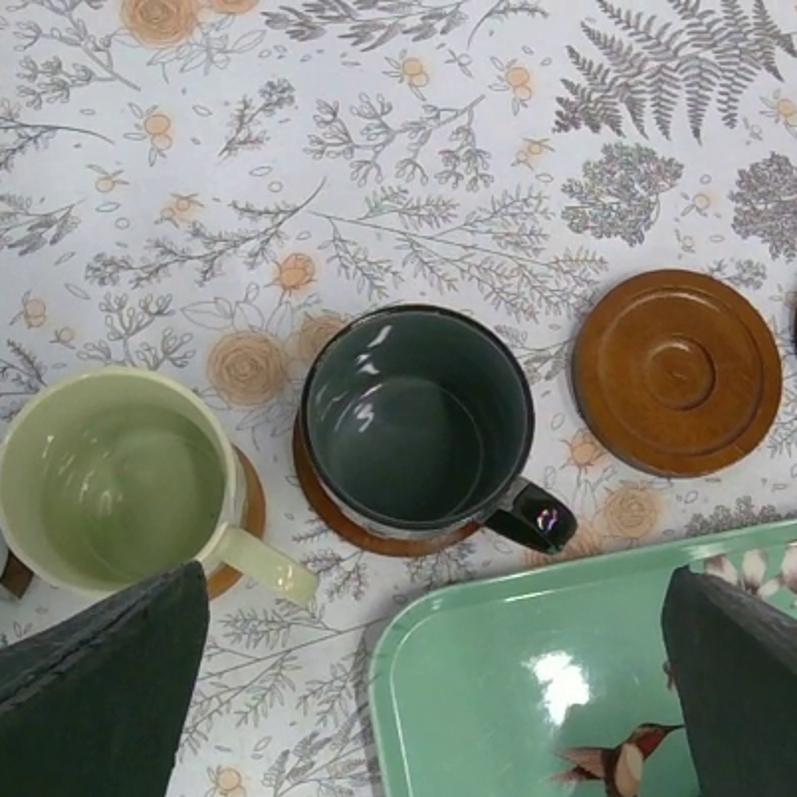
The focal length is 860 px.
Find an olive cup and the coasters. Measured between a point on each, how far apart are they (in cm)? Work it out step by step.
Olive cup: pixel (113, 480), depth ~ 39.7 cm
Coasters: pixel (675, 371), depth ~ 44.2 cm
Difference in the image plane ~ 27.9 cm
Depth difference = 44.2 - 39.7 = 4.5 cm
Straight-line distance = sqrt(difference in the image plane**2 + depth difference**2) = sqrt(27.9**2 + 4.5**2) = 28.3 cm
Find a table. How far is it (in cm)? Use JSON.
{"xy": [435, 119], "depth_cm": 45.7}
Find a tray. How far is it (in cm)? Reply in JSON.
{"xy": [474, 714], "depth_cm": 40.4}
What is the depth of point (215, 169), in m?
0.439
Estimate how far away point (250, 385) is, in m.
0.422
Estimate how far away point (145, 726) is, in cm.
12.0
